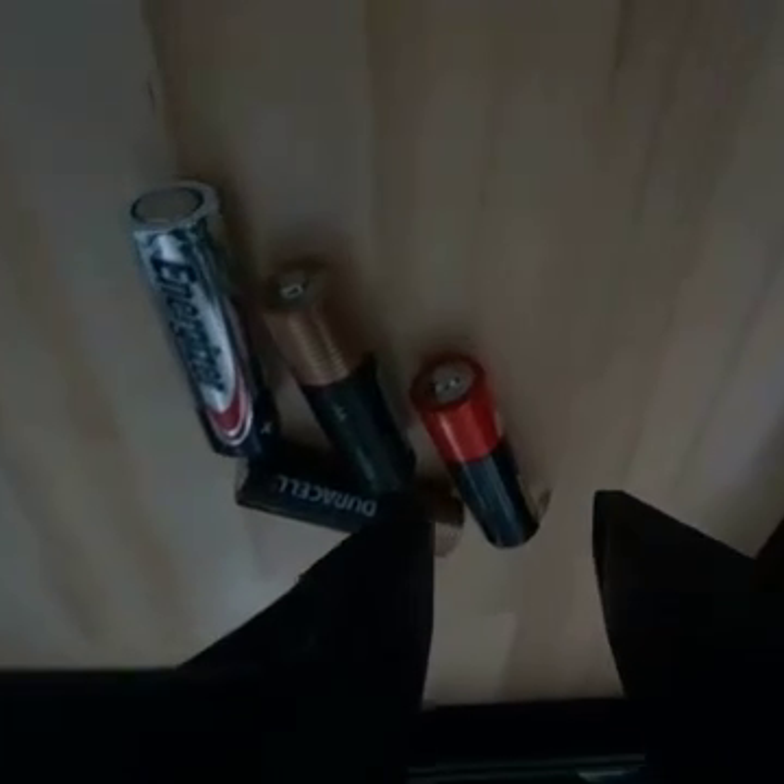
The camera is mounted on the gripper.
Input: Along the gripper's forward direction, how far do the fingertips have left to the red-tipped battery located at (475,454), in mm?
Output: Close to 27 millimeters.
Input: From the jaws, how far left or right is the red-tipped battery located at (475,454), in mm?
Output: It comes to 4 millimeters left.
